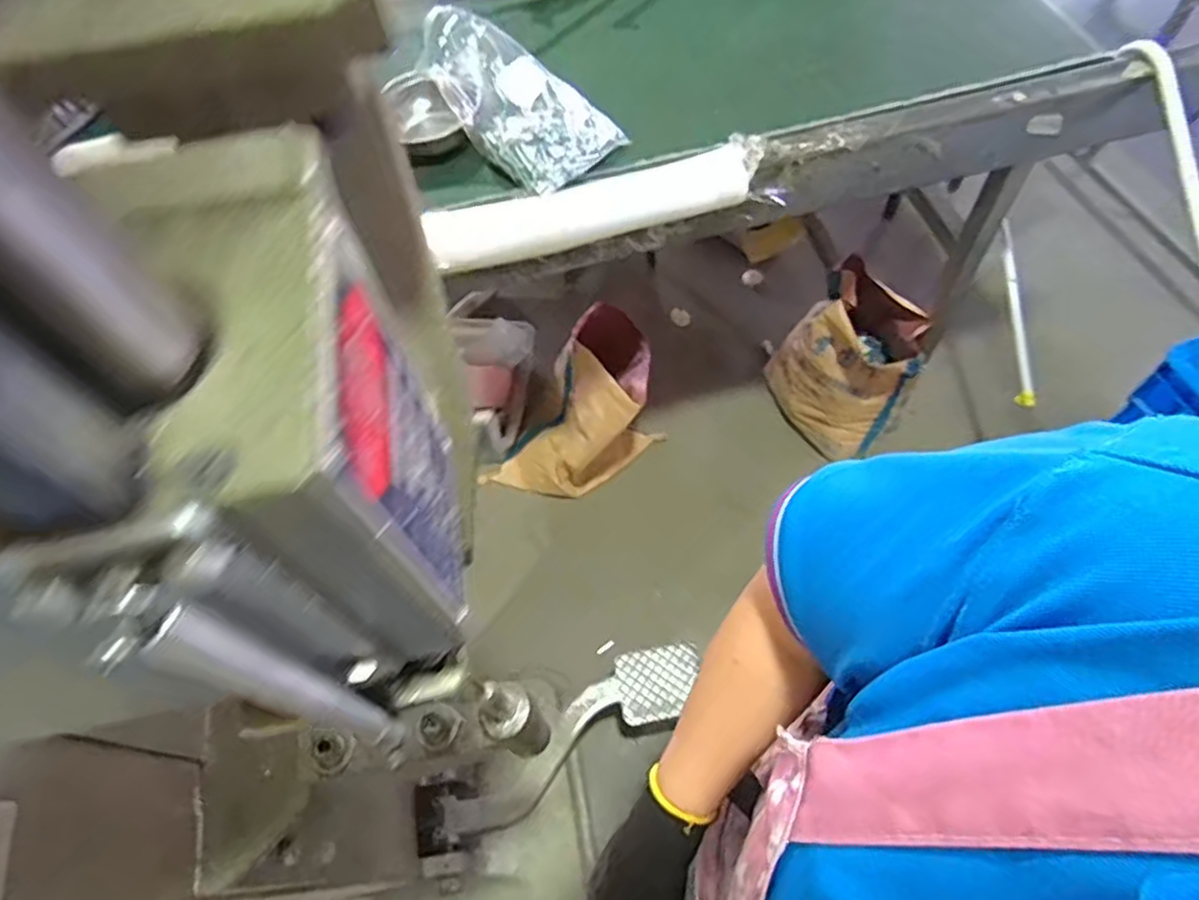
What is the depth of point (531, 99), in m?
0.833
